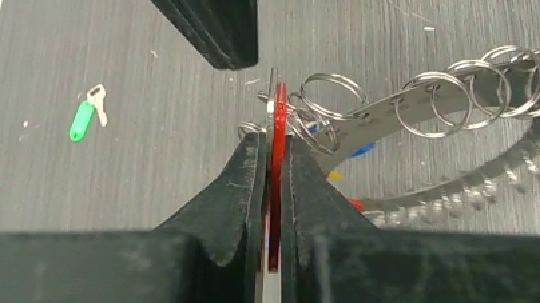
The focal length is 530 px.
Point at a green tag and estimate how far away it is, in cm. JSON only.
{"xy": [84, 114], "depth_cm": 60.2}
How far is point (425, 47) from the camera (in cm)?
42.8
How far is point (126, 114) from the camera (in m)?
0.57
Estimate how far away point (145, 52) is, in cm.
58.5
